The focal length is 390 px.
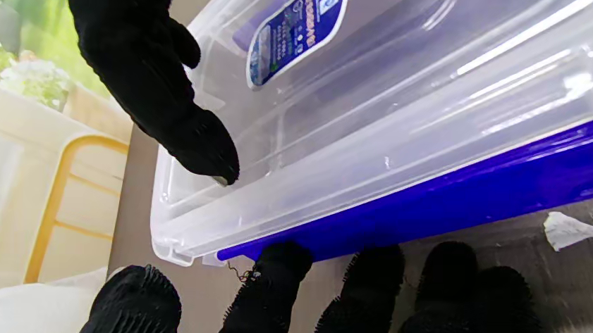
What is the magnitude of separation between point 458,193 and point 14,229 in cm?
39.9

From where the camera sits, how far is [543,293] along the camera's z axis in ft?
0.390

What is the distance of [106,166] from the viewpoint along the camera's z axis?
0.436 metres

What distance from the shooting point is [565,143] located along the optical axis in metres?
0.082

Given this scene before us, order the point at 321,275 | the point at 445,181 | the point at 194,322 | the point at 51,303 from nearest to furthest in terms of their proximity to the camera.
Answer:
the point at 445,181 < the point at 321,275 < the point at 194,322 < the point at 51,303

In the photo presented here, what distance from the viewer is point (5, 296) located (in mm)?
334

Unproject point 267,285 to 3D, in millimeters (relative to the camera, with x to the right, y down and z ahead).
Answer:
(-9, 37, 119)

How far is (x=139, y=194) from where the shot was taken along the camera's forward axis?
14.29 inches

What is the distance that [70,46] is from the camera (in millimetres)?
446

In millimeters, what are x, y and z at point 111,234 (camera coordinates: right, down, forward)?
(-201, 75, 417)

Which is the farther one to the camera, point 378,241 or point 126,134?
point 126,134

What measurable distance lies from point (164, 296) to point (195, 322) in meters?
0.167

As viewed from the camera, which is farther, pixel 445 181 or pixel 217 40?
pixel 217 40

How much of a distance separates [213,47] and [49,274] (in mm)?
299

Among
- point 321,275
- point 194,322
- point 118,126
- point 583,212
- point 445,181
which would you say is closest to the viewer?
point 445,181

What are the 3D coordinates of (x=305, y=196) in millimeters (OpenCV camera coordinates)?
(3, 9, 113)

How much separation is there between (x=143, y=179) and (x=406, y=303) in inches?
11.39

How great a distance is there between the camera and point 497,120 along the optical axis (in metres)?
0.082

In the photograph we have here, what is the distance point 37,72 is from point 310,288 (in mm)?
389

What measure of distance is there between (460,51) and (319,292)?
0.124m

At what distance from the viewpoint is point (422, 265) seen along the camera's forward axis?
0.150m

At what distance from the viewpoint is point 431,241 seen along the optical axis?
0.150m

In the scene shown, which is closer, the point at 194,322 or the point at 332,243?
the point at 332,243
